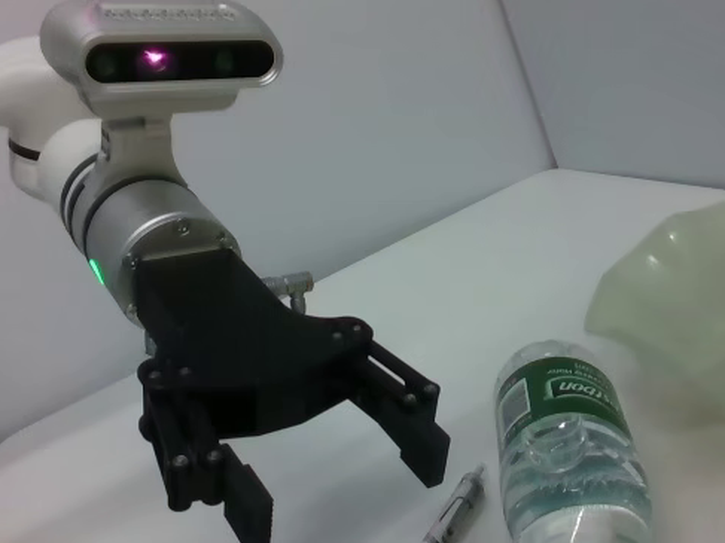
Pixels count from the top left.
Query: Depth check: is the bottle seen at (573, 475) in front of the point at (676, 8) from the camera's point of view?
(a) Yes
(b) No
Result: (a) Yes
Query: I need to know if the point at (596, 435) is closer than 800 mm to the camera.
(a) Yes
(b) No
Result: (a) Yes
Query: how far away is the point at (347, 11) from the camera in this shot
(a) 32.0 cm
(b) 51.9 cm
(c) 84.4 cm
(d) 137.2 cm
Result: (c) 84.4 cm
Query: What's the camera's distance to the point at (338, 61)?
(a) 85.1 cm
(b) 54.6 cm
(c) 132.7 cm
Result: (a) 85.1 cm
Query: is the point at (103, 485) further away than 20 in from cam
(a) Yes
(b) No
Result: (a) Yes
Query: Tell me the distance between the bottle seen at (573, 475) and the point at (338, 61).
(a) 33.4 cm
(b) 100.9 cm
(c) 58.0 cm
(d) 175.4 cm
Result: (c) 58.0 cm
